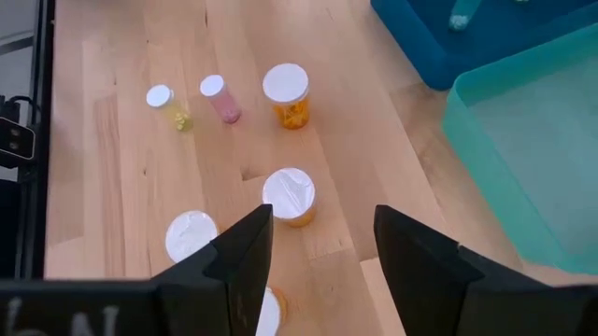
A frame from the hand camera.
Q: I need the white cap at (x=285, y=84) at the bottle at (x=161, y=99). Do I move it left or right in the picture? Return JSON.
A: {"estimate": "left"}
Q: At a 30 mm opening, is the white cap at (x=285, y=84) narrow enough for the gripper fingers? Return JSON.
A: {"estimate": false}
